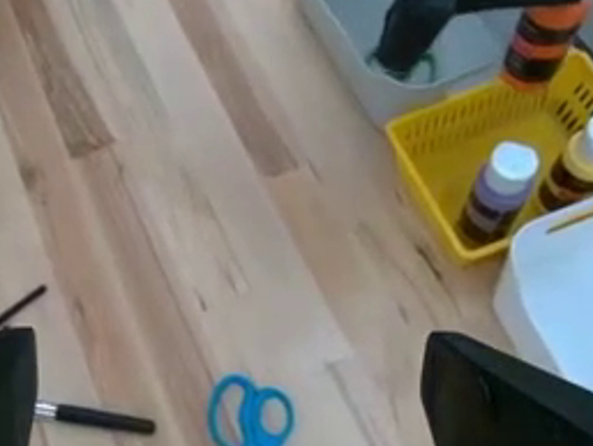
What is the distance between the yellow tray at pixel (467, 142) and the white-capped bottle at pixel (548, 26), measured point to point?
14.8 centimetres

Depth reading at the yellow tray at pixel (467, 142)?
59.7 centimetres

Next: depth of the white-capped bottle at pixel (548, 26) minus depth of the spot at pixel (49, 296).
-8.2 centimetres

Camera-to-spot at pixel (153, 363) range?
52.3 centimetres

